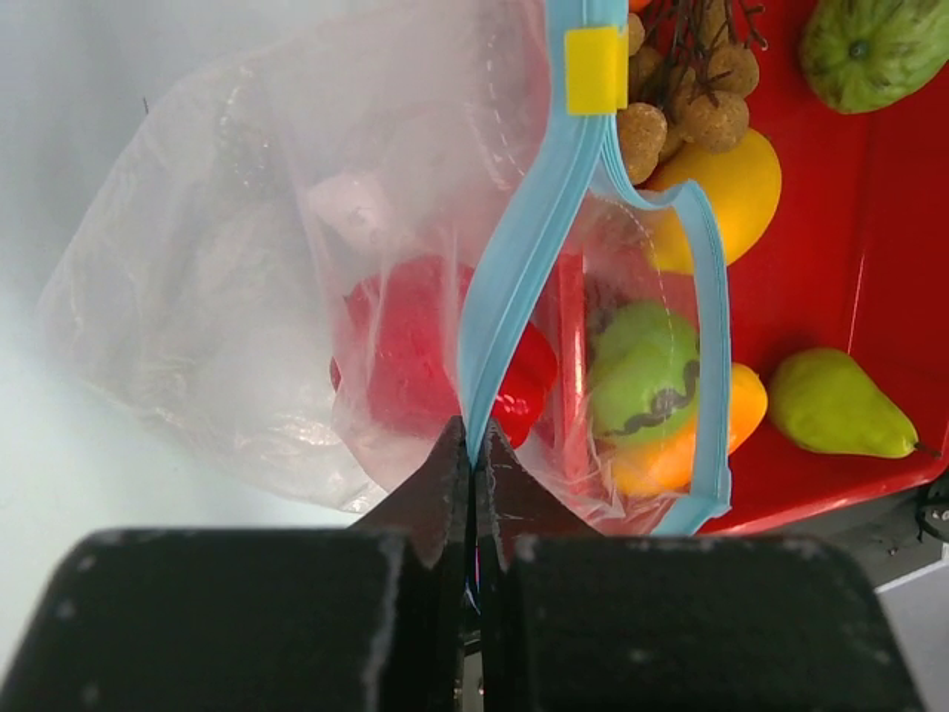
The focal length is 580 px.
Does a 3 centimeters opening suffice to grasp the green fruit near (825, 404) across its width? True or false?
False.
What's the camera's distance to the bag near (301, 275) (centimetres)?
Around 29.8 centimeters.
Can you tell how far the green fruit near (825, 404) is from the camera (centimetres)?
Around 37.1 centimeters.
